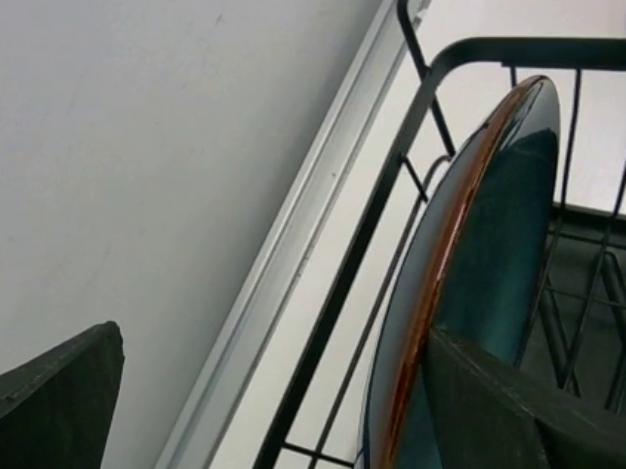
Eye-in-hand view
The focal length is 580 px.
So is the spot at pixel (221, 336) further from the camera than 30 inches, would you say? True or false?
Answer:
false
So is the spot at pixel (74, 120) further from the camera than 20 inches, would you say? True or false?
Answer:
false
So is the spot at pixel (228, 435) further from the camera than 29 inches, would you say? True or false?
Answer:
false
